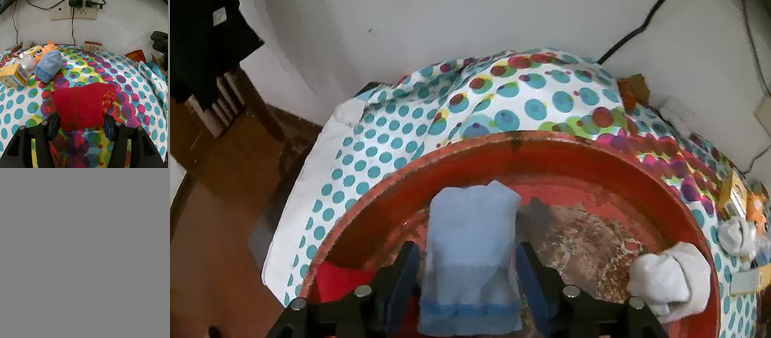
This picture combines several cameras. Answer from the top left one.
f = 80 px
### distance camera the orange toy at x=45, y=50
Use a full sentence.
From the viewpoint of this photo, the orange toy at x=45, y=50 is 29.4 centimetres away.

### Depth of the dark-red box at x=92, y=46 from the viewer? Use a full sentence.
From the viewpoint of this photo, the dark-red box at x=92, y=46 is 39.3 centimetres away.

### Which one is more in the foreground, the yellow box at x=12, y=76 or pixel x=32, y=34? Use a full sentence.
The nearer to the camera, of the yellow box at x=12, y=76 and pixel x=32, y=34, is the yellow box at x=12, y=76.

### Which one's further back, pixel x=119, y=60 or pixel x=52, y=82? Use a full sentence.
Of pixel x=119, y=60 and pixel x=52, y=82, the one with the larger depth is pixel x=119, y=60.

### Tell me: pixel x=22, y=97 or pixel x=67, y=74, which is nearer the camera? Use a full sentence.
Between pixel x=22, y=97 and pixel x=67, y=74, the lens is nearest to pixel x=22, y=97.

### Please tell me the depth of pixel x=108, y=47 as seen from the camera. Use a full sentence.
Looking through the camera, pixel x=108, y=47 is about 43.0 centimetres away.

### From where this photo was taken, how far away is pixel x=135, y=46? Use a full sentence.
The image puts pixel x=135, y=46 at a depth of 36.6 centimetres.

